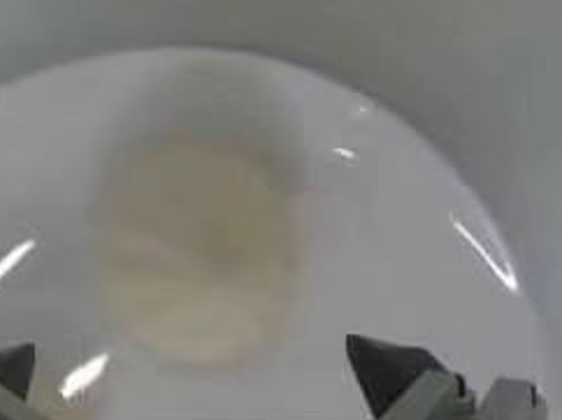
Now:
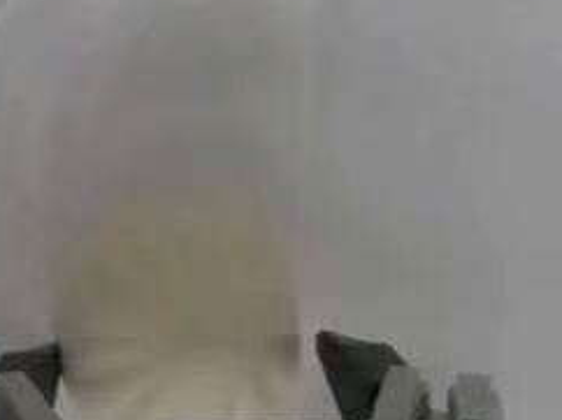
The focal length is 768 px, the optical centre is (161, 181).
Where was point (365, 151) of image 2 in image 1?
[184, 329]
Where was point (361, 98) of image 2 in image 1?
[182, 282]
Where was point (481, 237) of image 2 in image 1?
[290, 408]
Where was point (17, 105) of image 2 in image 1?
out of view
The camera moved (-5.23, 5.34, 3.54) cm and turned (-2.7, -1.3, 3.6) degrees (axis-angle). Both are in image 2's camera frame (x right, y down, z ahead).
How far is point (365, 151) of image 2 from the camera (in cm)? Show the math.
Same point in image 1: (184, 329)
Lens distortion: small
Corrected for the turn = (184, 329) rotated by (2.7, 1.3, -3.6) degrees = (209, 290)
Parallax in x = 209 − 365 = -156 px
Pixels from centre = 209 − 161 = 48 px
Depth = (focal length × move right − pixels from centre × move ahead) ÷ parallax = (768 × (-5.23) − 48 × 3.54) ÷ (-156) = (-4016.64 − 169.92) ÷ (-156) = -4186.56 ÷ (-156) = 26.8 cm
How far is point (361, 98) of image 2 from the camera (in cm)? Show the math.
Same point in image 1: (182, 282)
Lens distortion: small
Corrected for the turn = (182, 282) rotated by (2.7, 1.3, -3.6) degrees = (204, 243)
Parallax in x = 204 − 361 = -157 px
Pixels from centre = 204 − 161 = 43 px
Depth = (focal length × move right − pixels from centre × move ahead) ÷ parallax = (768 × (-5.23) − 43 × 3.54) ÷ (-157) = (-4016.64 − 152.22) ÷ (-157) = -4168.86 ÷ (-157) = 26.6 cm
